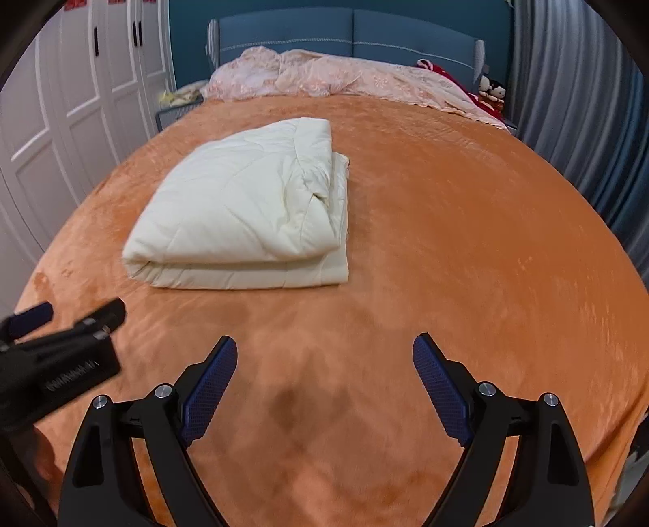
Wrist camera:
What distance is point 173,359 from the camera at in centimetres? I'd estimate 20.6 cm.
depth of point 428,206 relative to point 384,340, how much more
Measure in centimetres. Something like 15.6 cm.
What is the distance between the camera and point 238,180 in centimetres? Somewhere near 22.5 cm.
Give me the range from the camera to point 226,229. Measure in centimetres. It's 20.5 cm away.
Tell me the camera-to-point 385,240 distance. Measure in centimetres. It's about 32.4 cm away.
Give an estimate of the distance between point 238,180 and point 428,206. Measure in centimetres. About 30.5 cm apart.
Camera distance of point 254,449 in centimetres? Somewhere near 15.9 cm.
